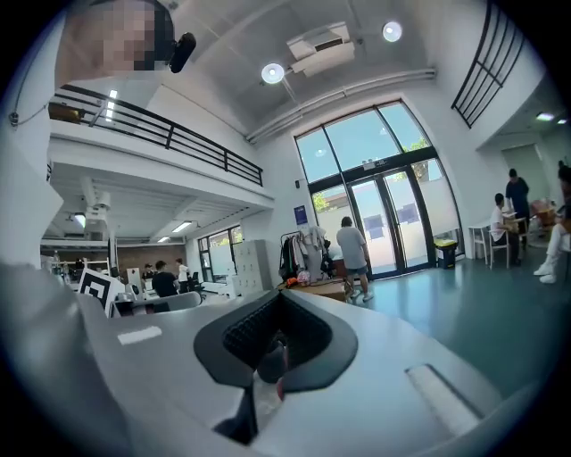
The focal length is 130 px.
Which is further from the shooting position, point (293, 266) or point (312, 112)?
point (312, 112)

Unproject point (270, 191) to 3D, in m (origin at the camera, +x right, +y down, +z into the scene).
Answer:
(-0.333, -0.905, 3.656)

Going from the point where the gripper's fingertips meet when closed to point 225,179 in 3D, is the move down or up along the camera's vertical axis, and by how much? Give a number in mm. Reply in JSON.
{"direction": "up", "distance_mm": 863}

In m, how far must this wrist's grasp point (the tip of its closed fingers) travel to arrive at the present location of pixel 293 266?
2.779

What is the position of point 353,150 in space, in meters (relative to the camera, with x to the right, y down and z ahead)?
(1.800, -1.878, 2.958)

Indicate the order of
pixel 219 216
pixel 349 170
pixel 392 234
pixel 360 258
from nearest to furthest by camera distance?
pixel 360 258 → pixel 392 234 → pixel 349 170 → pixel 219 216

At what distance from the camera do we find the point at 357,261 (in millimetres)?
2123

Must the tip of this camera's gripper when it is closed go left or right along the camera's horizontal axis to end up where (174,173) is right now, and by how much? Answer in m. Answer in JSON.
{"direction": "left", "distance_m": 1.510}

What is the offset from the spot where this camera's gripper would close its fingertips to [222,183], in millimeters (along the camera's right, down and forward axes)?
(-1096, -802, 2198)

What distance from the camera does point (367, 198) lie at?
2.843 m

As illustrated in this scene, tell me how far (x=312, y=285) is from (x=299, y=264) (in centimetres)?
55.1

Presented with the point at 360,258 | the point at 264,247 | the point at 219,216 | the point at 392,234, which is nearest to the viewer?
the point at 360,258

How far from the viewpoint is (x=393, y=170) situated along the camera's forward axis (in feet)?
8.193

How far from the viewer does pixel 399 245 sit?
96.09 inches

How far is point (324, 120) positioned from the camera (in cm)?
320.5

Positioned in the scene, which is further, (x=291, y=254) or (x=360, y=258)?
(x=291, y=254)

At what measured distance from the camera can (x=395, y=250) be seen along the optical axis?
8.124 feet

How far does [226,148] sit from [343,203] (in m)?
3.076

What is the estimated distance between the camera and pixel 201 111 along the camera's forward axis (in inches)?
95.08

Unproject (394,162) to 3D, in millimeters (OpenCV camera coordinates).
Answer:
(2591, -1422, 2444)

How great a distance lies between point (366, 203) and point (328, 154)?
161.4 cm

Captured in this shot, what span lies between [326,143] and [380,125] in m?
1.534

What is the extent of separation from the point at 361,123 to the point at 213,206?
4575mm

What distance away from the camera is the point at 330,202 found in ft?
10.655

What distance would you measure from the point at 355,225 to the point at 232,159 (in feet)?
10.772

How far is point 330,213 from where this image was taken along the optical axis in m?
3.241

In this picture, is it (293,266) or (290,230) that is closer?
(293,266)
